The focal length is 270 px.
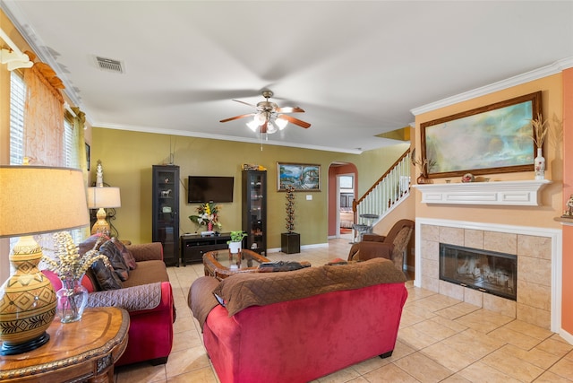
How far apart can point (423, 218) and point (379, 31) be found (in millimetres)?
2884

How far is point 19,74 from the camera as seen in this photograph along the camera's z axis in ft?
6.58

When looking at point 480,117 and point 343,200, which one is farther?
point 343,200

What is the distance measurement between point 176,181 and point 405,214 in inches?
172

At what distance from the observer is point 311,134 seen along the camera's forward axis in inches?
224

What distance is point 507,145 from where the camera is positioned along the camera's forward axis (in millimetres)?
3102

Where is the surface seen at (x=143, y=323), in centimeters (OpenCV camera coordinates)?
(-111, 103, 209)

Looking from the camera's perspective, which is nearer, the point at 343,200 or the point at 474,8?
the point at 474,8

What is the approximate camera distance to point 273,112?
333 centimetres

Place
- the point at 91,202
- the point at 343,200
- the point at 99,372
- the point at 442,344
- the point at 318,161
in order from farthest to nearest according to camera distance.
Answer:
the point at 343,200 > the point at 318,161 > the point at 91,202 > the point at 442,344 > the point at 99,372

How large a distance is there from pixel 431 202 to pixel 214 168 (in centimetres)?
418

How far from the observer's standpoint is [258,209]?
20.0 feet

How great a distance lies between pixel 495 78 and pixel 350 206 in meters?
9.07

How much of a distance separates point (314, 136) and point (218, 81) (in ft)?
10.6

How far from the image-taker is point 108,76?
2932 mm

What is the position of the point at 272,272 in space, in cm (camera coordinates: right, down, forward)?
(-10, 57, 188)

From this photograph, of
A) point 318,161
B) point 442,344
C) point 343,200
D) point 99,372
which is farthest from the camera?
point 343,200

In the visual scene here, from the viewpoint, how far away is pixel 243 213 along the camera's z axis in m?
6.02

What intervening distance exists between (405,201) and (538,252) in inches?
90.5

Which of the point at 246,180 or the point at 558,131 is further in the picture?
the point at 246,180

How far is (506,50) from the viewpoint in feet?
7.97

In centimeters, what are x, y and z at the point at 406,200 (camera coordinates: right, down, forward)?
(227, 17, 504)

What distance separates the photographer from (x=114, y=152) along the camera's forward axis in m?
4.92
